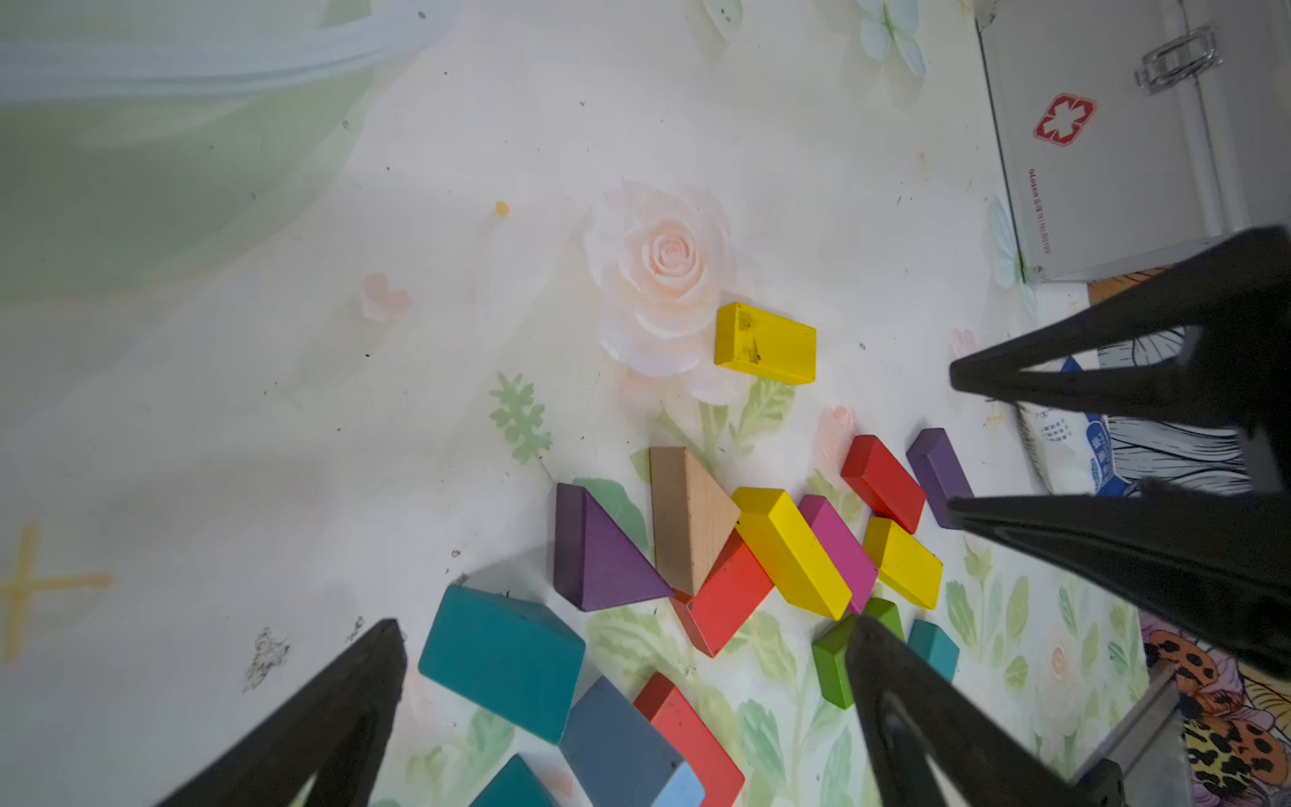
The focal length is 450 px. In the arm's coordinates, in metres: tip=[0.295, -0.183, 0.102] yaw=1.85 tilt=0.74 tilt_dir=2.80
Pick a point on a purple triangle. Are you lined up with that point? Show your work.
Purple triangle: pixel (607, 575)
Going straight down, the gripper lands at: (518, 550)
Gap right in the image ≈ 0.027 m
Gap up in the image ≈ -0.006 m
Image right, in the arm's axes = (cos(yaw), sin(yaw)) = (cos(1.85), sin(1.85)) = (-0.276, 0.961)
Image up, in the arm's axes = (-sin(yaw), cos(yaw)) = (-0.961, -0.276)
Move = gap right × image right + gap up × image up = 0.027 × (-0.276, 0.961) + (-0.006) × (-0.961, -0.276) = (-0.002, 0.028) m
Target = tip + move = (0.295, -0.183) + (-0.002, 0.028) = (0.293, -0.155) m
Distance to move = √((-0.002)² + 0.028²) = 0.028 m
Lined up (within 0.02 m)? 0.028 ≥ 0.02, so no
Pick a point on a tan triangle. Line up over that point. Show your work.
Tan triangle: pixel (696, 514)
Going straight down, the gripper lands at: (518, 550)
Gap right in the image ≈ 0.068 m
Gap up in the image ≈ 0.012 m
Image right, in the arm's axes = (cos(yaw), sin(yaw)) = (cos(1.85), sin(1.85)) = (-0.276, 0.961)
Image up, in the arm's axes = (-sin(yaw), cos(yaw)) = (-0.961, -0.276)
Move = gap right × image right + gap up × image up = 0.068 × (-0.276, 0.961) + 0.012 × (-0.961, -0.276) = (-0.030, 0.062) m
Target = tip + move = (0.295, -0.183) + (-0.030, 0.062) = (0.265, -0.121) m
Distance to move = √((-0.030)² + 0.062²) = 0.069 m
Already lined up (within 0.02 m)? 0.069 ≥ 0.02, so no
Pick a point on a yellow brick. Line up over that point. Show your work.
Yellow brick: pixel (764, 343)
Going straight down, the gripper lands at: (518, 550)
Gap right in the image ≈ 0.124 m
Gap up in the image ≈ 0.089 m
Image right, in the arm's axes = (cos(yaw), sin(yaw)) = (cos(1.85), sin(1.85)) = (-0.276, 0.961)
Image up, in the arm's axes = (-sin(yaw), cos(yaw)) = (-0.961, -0.276)
Move = gap right × image right + gap up × image up = 0.124 × (-0.276, 0.961) + 0.089 × (-0.961, -0.276) = (-0.120, 0.095) m
Target = tip + move = (0.295, -0.183) + (-0.120, 0.095) = (0.175, -0.088) m
Distance to move = √((-0.120)² + 0.095²) = 0.153 m
Already lined up (within 0.02 m)? 0.153 ≥ 0.02, so no
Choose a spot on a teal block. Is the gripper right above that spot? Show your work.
Teal block: pixel (504, 654)
Going straight down, the gripper lands at: (518, 550)
Gap right in the image ≈ -0.010 m
Gap up in the image ≈ -0.026 m
Image right, in the arm's axes = (cos(yaw), sin(yaw)) = (cos(1.85), sin(1.85)) = (-0.276, 0.961)
Image up, in the arm's axes = (-sin(yaw), cos(yaw)) = (-0.961, -0.276)
Move = gap right × image right + gap up × image up = -0.010 × (-0.276, 0.961) + (-0.026) × (-0.961, -0.276) = (0.028, -0.002) m
Target = tip + move = (0.295, -0.183) + (0.028, -0.002) = (0.323, -0.185) m
Distance to move = √(0.028² + (-0.002)²) = 0.028 m
Lined up (within 0.02 m)? 0.028 ≥ 0.02, so no
